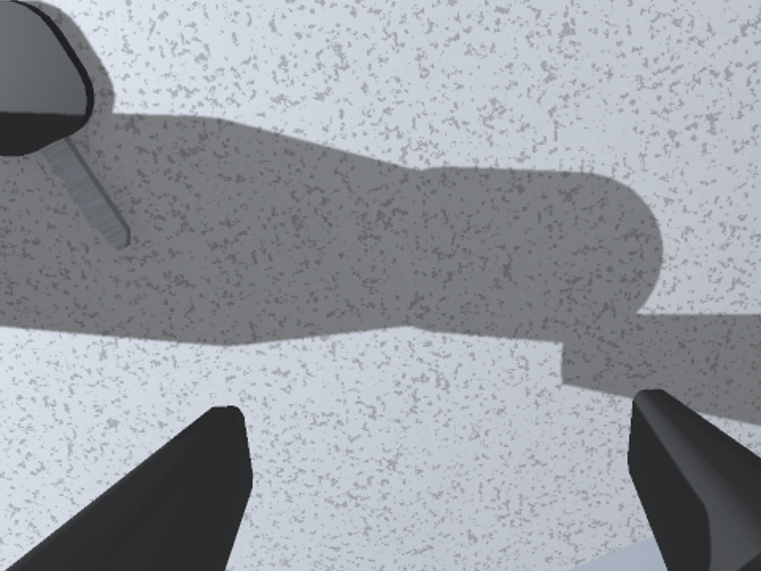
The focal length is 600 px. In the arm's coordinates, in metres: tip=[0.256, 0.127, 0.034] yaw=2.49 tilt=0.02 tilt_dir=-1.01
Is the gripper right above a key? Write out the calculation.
Key: pixel (27, 99)
Going straight down, the gripper lands at: (442, 322)
Gap right in the image ≈ -0.081 m
Gap up in the image ≈ 0.054 m
Image right, in the arm's axes = (cos(yaw), sin(yaw)) = (cos(2.49), sin(2.49)) = (-0.795, 0.606)
Image up, in the arm's axes = (-sin(yaw), cos(yaw)) = (-0.606, -0.795)
Move = gap right × image right + gap up × image up = -0.081 × (-0.795, 0.606) + 0.054 × (-0.606, -0.795) = (0.032, -0.092) m
Target = tip + move = (0.256, 0.127) + (0.032, -0.092) = (0.288, 0.035) m
Distance to move = √(0.032² + (-0.092)²) = 0.097 m
Lined up (within 0.02 m)? 0.097 ≥ 0.02, so no
